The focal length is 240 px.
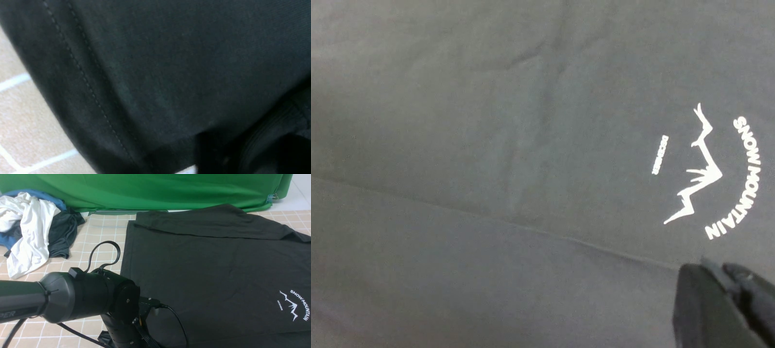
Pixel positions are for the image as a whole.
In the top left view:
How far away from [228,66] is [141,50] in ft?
0.115

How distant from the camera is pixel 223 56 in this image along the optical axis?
0.315 ft

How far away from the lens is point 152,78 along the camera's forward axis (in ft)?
0.315

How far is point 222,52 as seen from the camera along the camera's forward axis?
9.5cm

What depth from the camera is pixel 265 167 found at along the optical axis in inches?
4.41

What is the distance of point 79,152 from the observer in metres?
0.103

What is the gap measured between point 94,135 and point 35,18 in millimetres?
50

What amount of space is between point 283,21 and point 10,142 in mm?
119

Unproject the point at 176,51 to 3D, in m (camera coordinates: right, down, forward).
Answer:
(0.008, -0.014, 0.094)

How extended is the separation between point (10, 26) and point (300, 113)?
115mm

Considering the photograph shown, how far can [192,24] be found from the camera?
9.1 centimetres

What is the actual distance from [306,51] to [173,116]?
0.194ft

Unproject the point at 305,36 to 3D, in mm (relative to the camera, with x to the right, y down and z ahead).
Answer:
(58, -19, 95)

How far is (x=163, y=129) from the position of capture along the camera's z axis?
0.105m

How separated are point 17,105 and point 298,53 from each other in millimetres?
113

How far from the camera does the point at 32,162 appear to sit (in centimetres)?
10.8

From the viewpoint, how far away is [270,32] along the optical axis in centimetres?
9.3

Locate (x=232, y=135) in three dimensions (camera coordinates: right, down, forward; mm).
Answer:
(34, 22, 107)
